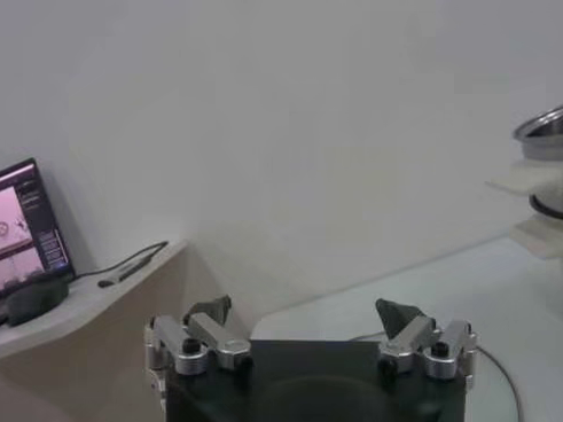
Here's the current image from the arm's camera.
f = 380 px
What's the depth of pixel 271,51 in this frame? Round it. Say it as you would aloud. Sixty-six centimetres
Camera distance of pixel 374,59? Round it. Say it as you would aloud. Sixty-four centimetres
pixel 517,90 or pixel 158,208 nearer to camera Pixel 517,90
